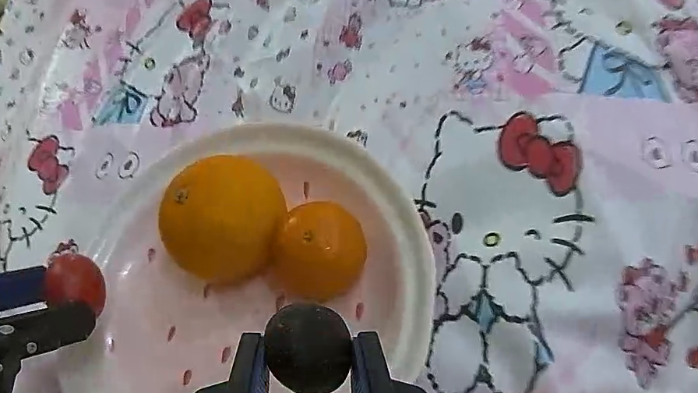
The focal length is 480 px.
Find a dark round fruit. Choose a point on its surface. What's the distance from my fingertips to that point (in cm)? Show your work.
Where the fingertips would meet: pixel (314, 359), depth ~ 12.9 cm
Dark round fruit: pixel (309, 353), depth ~ 11.0 cm
Ahead = object depth - fingertip depth = 11.0 - 12.9 = -1.9 cm
Right of the fingertips ~ -0.1 cm
Down from the fingertips ~ -0.7 cm
Straight-line distance = sqrt(ahead**2 + right**2 + down**2) = sqrt((-1.9)**2 + (-0.1)**2 + (-0.7)**2) = 2.0 cm
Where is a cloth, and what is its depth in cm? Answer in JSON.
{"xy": [633, 33], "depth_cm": 20.5}
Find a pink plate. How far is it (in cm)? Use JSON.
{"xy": [166, 332], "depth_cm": 24.7}
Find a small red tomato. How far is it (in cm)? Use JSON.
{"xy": [71, 279], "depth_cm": 20.5}
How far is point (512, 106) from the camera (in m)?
0.22
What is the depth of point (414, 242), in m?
0.20
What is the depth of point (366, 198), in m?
0.22
